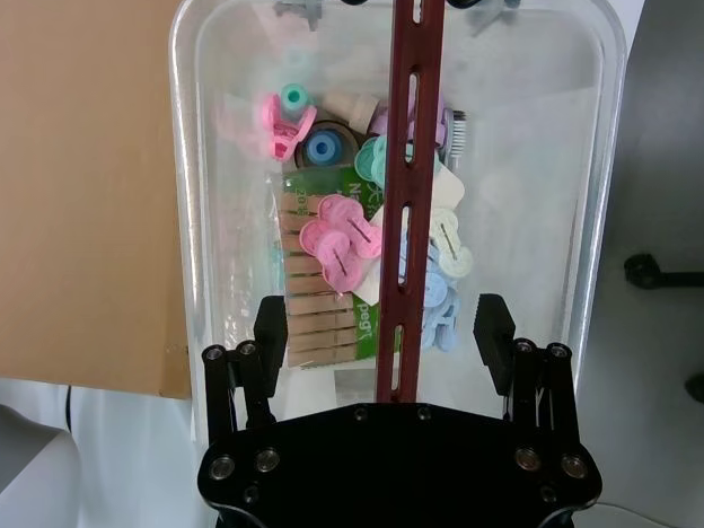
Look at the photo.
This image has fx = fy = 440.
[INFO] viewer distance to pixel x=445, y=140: 32.9 cm
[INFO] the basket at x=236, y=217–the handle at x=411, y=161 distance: 18.8 cm
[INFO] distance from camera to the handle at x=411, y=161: 17.8 cm
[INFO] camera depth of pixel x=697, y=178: 89.5 cm
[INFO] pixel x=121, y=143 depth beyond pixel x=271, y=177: 4.9 cm
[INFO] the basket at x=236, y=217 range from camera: 33.0 cm
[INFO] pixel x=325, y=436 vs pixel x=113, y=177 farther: pixel x=113, y=177
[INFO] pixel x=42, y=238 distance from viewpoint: 37.5 cm
